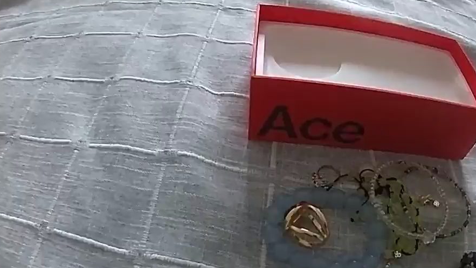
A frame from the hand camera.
Question: In physical terms, which is narrower: the red box at pixel (339,86) or the small gold charm at pixel (306,224)? Answer in JSON.
Answer: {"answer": "small gold charm"}

Question: Given the red box at pixel (339,86), is the small gold charm at pixel (306,224) down or up from it in the picture? Answer in JSON.
Answer: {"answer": "down"}

